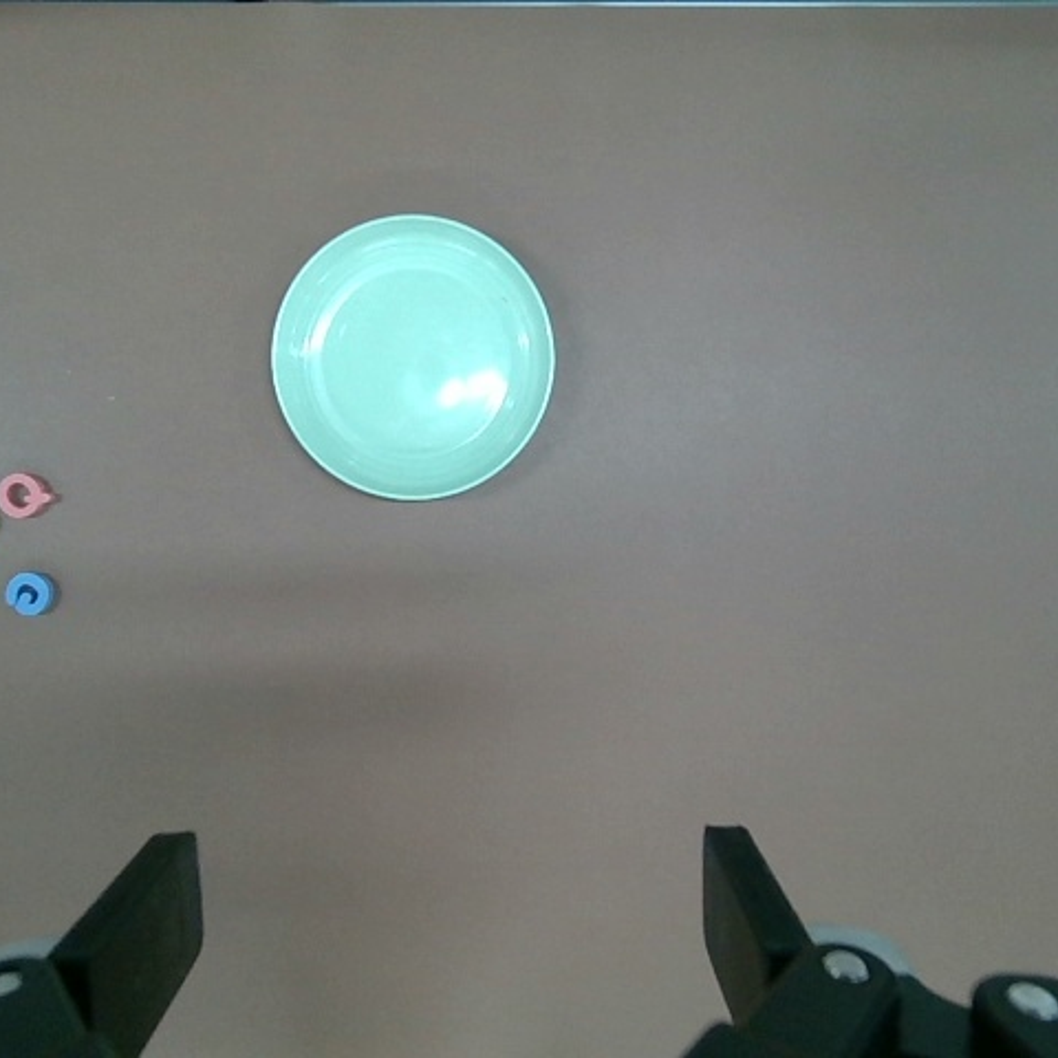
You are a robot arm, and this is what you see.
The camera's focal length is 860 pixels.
If I'm looking through this camera, how far away is the green plate at x=411, y=336?
Answer:
61.5 centimetres
Give your best guess for how wide the green plate at x=411, y=336 is.
Answer:
19.8 centimetres
